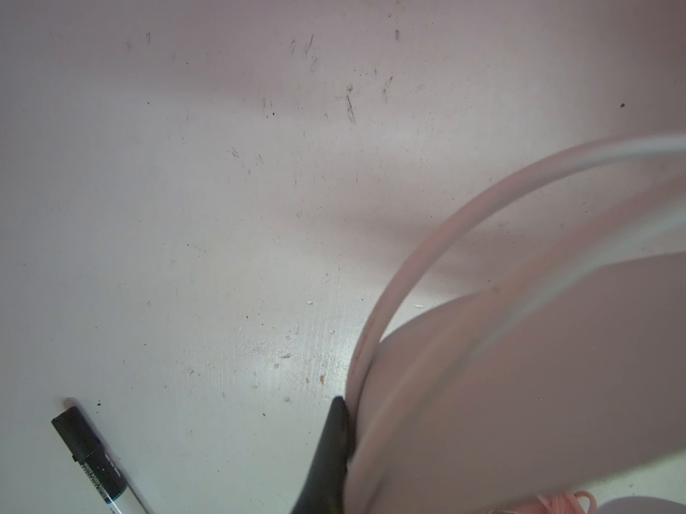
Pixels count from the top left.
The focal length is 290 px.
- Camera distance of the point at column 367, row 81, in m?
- ~0.194m
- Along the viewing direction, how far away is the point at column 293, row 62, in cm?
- ~19.3cm
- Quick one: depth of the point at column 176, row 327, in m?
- ~0.235m
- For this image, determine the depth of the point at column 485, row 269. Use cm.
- ~21.9cm
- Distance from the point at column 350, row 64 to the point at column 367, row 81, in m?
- ~0.015m
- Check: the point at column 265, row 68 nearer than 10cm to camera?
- No
